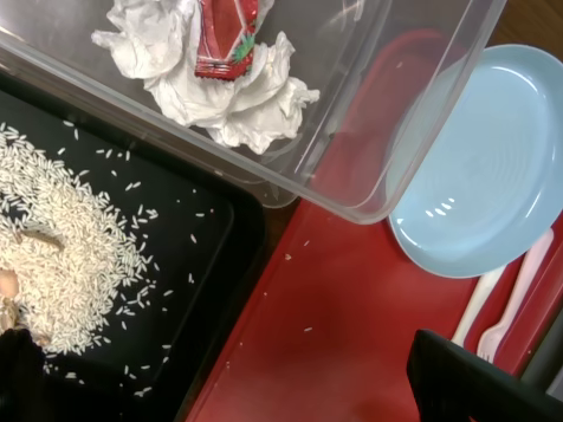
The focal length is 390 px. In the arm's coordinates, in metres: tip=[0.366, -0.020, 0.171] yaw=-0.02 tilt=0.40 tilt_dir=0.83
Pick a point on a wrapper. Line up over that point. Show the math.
Wrapper: at (227, 34)
Spot straight below the gripper: (155, 222)
Error right in the image ≈ 0.037 m
Error up in the image ≈ 0.112 m
Image right, in the arm's axes = (cos(yaw), sin(yaw)) = (cos(-0.02), sin(-0.02)) = (1.000, -0.020)
Image up, in the arm's axes = (-sin(yaw), cos(yaw)) = (0.020, 1.000)
Move = error right × image right + error up × image up = 0.037 × (1.000, -0.020) + 0.112 × (0.020, 1.000) = (0.039, 0.111) m
Goal = tip + move = (0.366, -0.020) + (0.039, 0.111) = (0.405, 0.091) m
Length of the move = √(0.039² + 0.111²) = 0.118 m
Lined up already (within 0.02 m)? 0.118 ≥ 0.02, so no
